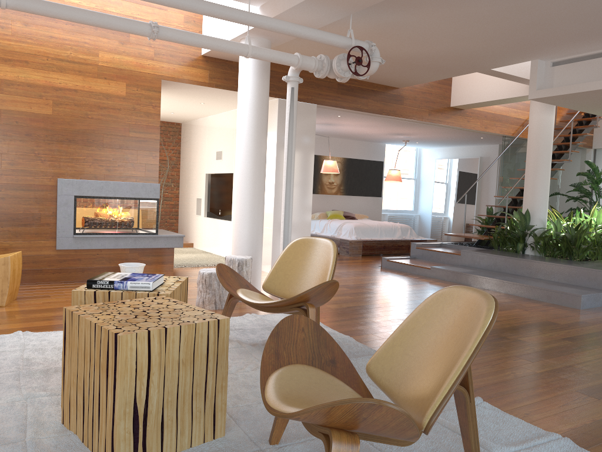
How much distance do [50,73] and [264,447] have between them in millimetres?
4644

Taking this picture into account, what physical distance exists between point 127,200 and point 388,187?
325 inches

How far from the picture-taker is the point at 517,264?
264 inches

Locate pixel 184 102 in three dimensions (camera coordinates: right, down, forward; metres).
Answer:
(-1.64, -1.74, 7.34)

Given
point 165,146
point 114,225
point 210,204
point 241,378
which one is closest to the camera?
point 241,378

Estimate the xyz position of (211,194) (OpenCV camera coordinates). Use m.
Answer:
(-1.47, -0.52, 8.63)

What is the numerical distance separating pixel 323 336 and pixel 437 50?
450cm

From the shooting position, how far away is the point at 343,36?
4.60 m

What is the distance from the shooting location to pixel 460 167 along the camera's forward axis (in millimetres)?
12185

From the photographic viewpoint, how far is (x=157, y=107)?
19.3 feet

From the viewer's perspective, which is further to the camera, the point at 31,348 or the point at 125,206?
the point at 125,206

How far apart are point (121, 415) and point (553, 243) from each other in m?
6.50

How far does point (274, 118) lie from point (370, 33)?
193cm

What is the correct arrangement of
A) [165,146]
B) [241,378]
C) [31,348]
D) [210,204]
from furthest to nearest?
1. [165,146]
2. [210,204]
3. [31,348]
4. [241,378]

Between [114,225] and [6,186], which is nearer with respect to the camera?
[6,186]

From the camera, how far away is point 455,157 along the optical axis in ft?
40.8

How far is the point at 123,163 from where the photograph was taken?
573 cm

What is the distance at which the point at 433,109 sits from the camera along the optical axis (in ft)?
26.9

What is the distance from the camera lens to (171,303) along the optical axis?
7.94ft

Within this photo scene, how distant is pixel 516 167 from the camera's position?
9637 mm

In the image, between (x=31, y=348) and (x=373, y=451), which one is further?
(x=31, y=348)

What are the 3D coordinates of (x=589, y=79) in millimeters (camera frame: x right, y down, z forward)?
(3078, -1562, 5554)

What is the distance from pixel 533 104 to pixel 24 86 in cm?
630
